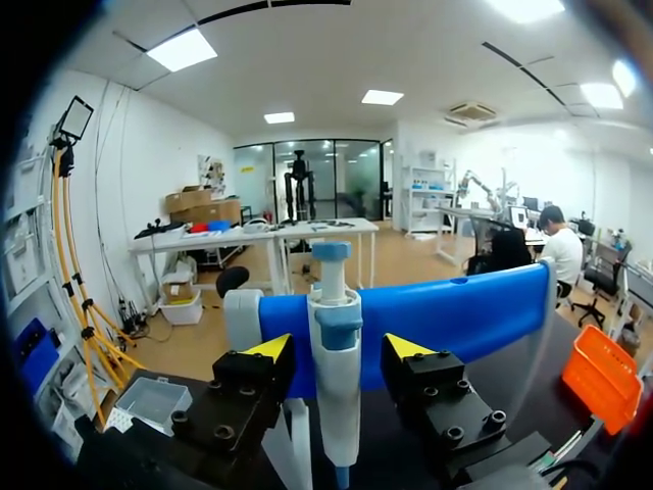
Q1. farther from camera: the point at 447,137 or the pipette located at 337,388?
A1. Probably the point at 447,137.

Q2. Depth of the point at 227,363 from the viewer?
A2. Around 7.1 cm.

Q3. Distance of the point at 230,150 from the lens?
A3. The point at 230,150 sits about 462.9 cm away.

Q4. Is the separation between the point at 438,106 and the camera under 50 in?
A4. no

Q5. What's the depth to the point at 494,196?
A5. Looks like 202.1 cm.

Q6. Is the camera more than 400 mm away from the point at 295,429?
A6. no

